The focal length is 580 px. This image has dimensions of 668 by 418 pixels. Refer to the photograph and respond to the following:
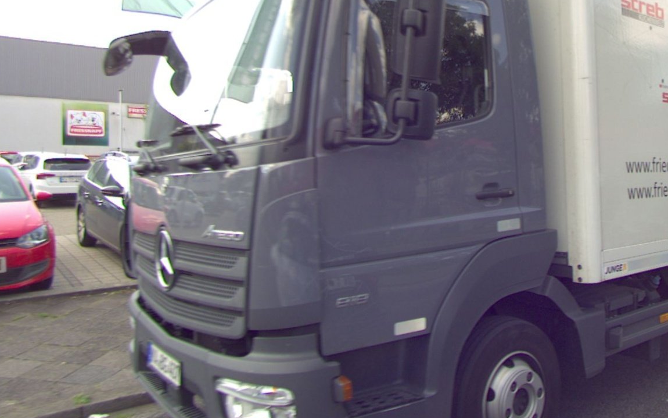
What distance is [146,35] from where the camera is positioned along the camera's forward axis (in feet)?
12.4

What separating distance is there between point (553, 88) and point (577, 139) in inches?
12.4

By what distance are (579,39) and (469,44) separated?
0.59 metres

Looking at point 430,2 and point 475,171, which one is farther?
point 475,171

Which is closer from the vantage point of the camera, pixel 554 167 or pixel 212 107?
pixel 212 107

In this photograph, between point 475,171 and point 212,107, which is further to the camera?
point 212,107

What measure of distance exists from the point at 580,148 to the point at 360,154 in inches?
54.1

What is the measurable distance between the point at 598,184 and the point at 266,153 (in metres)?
1.78

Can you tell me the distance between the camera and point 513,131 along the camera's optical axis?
110 inches

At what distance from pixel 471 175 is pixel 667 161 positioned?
1555mm

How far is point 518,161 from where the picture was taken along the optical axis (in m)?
2.81

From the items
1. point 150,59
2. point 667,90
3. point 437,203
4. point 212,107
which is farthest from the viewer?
point 150,59

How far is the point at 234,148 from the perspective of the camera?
244 centimetres

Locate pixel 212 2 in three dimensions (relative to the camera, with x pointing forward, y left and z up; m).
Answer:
(3.07, 0.63, 1.04)

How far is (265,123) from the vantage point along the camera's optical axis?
231 cm

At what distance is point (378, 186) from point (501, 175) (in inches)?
29.2

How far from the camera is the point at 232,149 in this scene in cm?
240

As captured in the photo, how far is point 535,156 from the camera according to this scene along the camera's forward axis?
111 inches

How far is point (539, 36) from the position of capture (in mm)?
3108

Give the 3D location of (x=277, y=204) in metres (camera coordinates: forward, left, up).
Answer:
(2.17, 0.20, 0.02)

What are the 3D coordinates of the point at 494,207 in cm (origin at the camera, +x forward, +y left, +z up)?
(269, -77, 0)

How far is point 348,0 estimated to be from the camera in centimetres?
239

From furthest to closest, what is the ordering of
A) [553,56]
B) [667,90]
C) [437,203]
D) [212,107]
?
1. [667,90]
2. [553,56]
3. [212,107]
4. [437,203]
